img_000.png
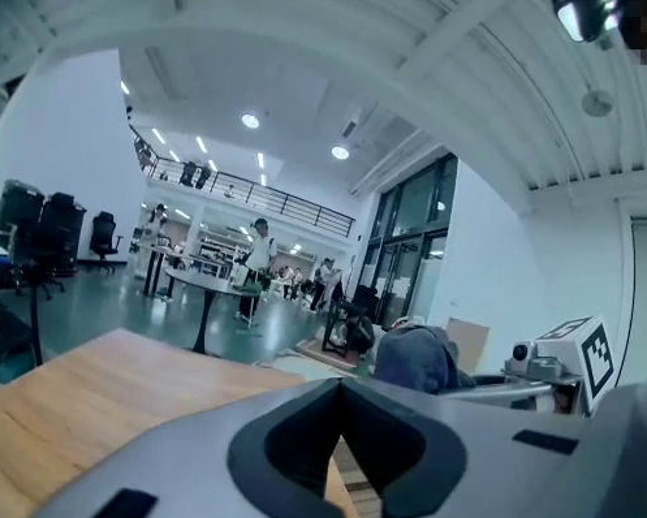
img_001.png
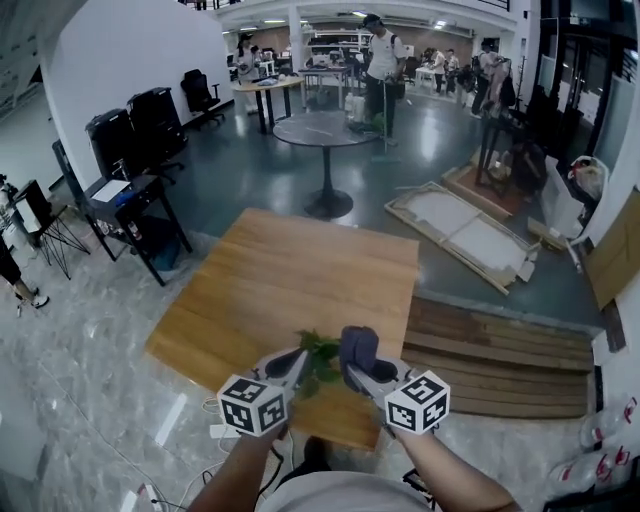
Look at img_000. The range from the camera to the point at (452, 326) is 2.23m.
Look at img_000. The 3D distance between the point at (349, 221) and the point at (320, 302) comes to 3.07m.
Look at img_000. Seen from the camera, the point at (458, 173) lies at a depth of 2.98m.
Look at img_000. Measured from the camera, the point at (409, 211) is 4.86m away.
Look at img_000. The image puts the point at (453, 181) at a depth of 3.67m.
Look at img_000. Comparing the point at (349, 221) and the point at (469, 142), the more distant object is the point at (349, 221).
